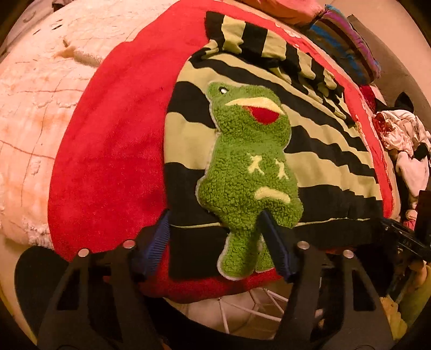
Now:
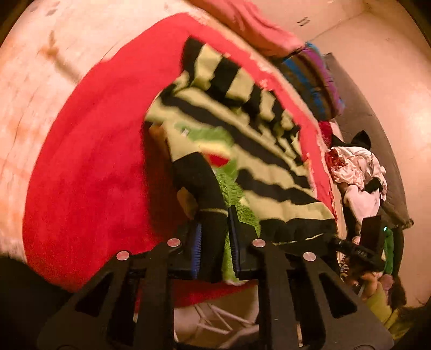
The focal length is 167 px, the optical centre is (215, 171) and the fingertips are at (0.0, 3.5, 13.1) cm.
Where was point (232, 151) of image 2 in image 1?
[280, 108]
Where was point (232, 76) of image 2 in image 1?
[262, 39]
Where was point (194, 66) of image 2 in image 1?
[221, 32]
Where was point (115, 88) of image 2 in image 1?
[140, 61]
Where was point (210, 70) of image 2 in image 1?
[237, 36]
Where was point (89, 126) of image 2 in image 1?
[115, 98]
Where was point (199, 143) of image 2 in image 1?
[242, 98]
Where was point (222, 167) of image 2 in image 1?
[271, 125]
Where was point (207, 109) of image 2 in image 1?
[244, 69]
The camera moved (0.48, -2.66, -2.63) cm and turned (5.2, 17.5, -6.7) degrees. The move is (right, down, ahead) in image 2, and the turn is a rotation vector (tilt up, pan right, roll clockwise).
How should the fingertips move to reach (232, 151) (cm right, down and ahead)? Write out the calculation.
Same point in image 1: (280, 108)
Lens distortion: too large to triangulate
Depth ≈ 24.2 cm
Right of the camera = (x - centre x) · depth / focal length = (232 - 215) · 24.2 / 167 = 2.5 cm
Down from the camera = (y - centre y) · depth / focal length = (151 - 171) · 24.2 / 167 = -2.9 cm
Offset = (right, down, depth) - fingertips = (2.5, -2.9, 24.2) - (0.0, 3.5, 13.1) = (2.5, -6.4, 11.1) cm
If I closed now, would that point be between the fingertips? no
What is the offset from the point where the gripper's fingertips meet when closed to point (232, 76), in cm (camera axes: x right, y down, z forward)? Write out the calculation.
Same point in image 1: (262, 39)
Lens distortion: too large to triangulate
Depth ≈ 28.4 cm
Right of the camera ≈ 3.2 cm
Down from the camera ≈ -18.4 cm
Offset = (right, down, depth) - fingertips = (3.2, -18.4, 28.4) - (0.0, 3.5, 13.1) = (3.2, -21.9, 15.3) cm
If I closed now, would that point be between the fingertips? no
